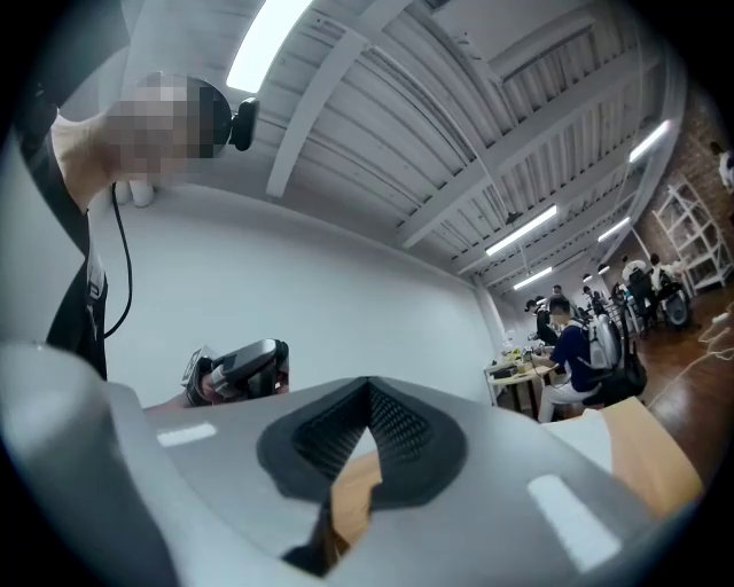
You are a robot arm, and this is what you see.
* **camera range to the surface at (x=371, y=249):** 204.0 cm
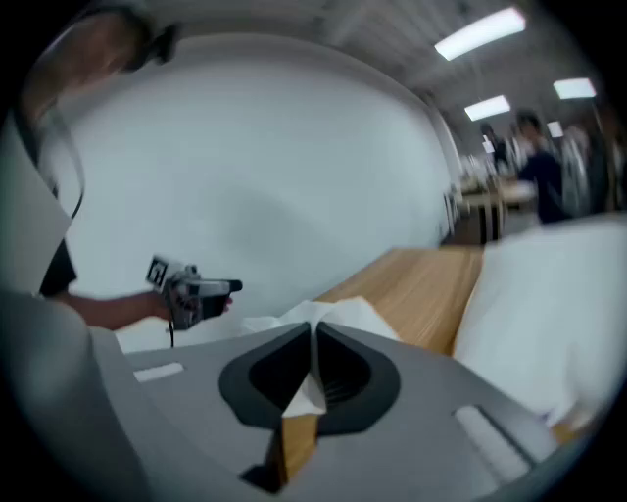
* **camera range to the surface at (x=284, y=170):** 74.9 cm
